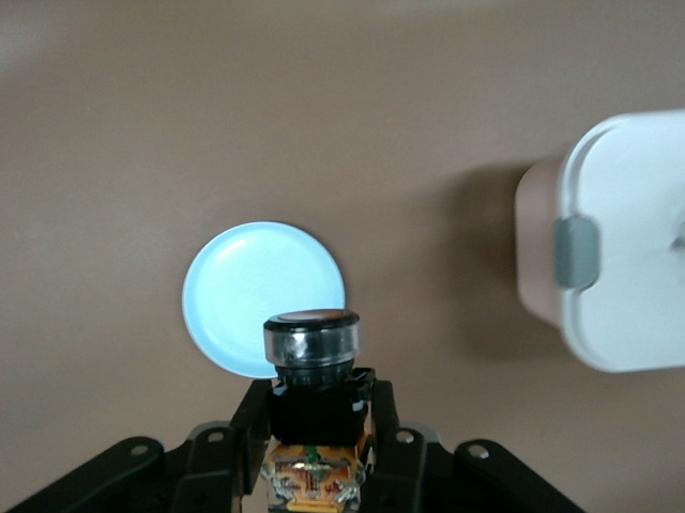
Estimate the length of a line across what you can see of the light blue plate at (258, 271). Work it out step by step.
True size: about 18.5 cm
Edges: (201, 348), (313, 238)
Apparent size = sqrt((313 - 201)^2 + (348 - 238)^2) = 157 px
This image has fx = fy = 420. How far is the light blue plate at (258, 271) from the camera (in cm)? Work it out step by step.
Distance from the camera = focal length * true size / apparent size = 420 * 18.5 / 157 = 49.5 cm
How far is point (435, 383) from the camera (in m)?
0.534
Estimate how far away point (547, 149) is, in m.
0.515
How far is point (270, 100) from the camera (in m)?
0.478
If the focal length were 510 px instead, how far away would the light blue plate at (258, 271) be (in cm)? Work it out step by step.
Distance from the camera = focal length * true size / apparent size = 510 * 18.5 / 157 = 60.1 cm
